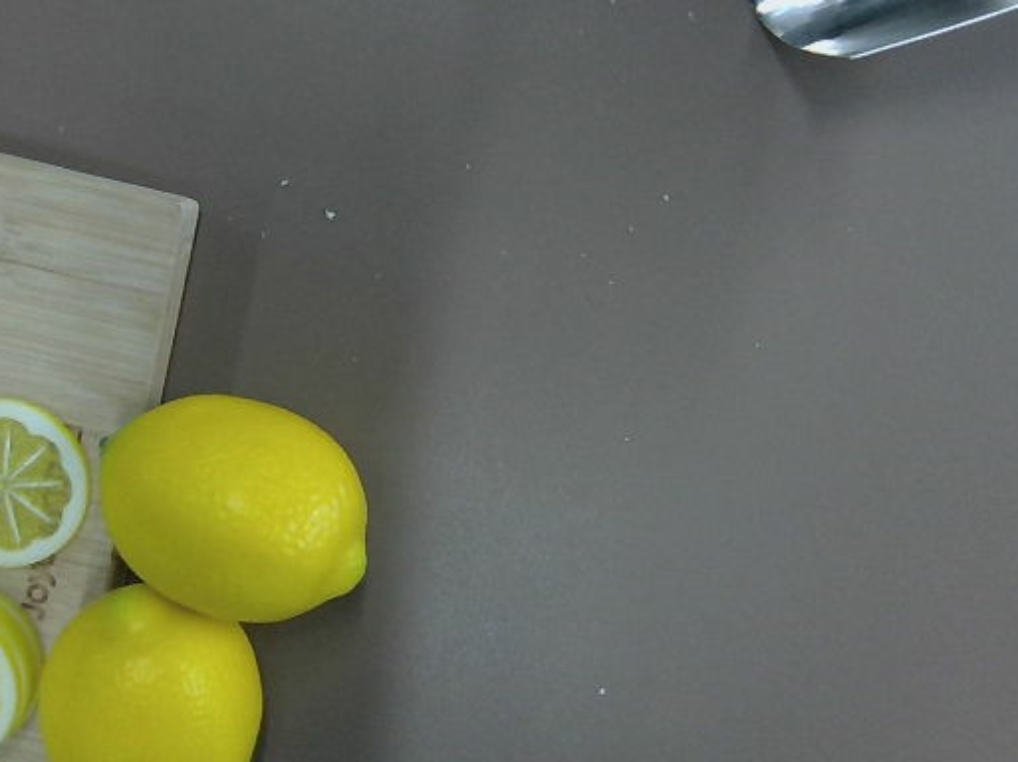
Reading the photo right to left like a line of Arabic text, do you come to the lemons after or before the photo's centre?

After.

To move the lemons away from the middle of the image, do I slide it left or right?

Left.

